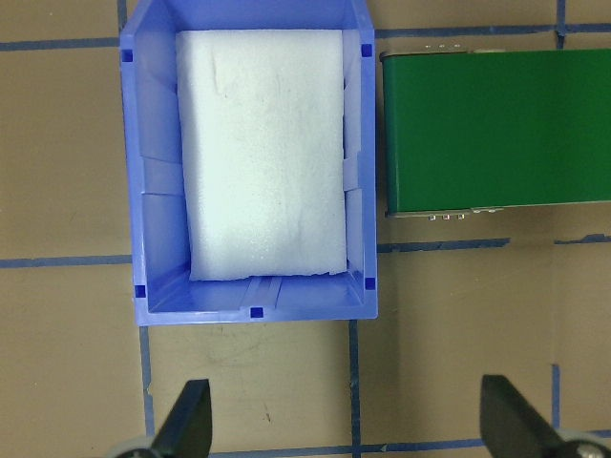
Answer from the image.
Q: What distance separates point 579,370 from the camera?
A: 0.53 m.
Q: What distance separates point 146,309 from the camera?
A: 0.37 m.
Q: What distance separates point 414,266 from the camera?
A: 0.51 m.
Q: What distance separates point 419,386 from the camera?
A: 0.52 m.
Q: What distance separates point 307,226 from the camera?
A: 0.47 m.
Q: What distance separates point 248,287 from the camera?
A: 0.44 m.
